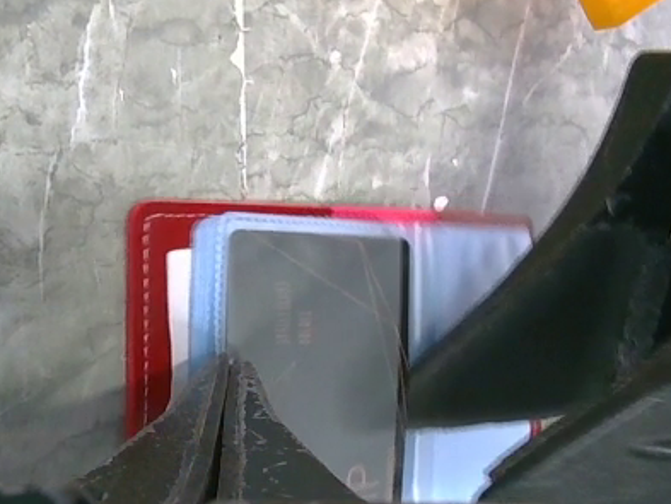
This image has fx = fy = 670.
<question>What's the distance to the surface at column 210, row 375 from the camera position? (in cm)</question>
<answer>12.8</answer>
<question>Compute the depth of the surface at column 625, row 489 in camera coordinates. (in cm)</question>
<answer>13.4</answer>
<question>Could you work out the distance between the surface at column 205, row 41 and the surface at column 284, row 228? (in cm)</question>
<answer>4.6</answer>
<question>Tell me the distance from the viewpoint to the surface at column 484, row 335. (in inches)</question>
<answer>7.0</answer>
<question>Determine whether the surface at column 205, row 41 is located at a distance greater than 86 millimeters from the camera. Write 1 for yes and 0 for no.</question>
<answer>1</answer>
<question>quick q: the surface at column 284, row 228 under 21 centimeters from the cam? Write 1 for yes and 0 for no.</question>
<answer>1</answer>
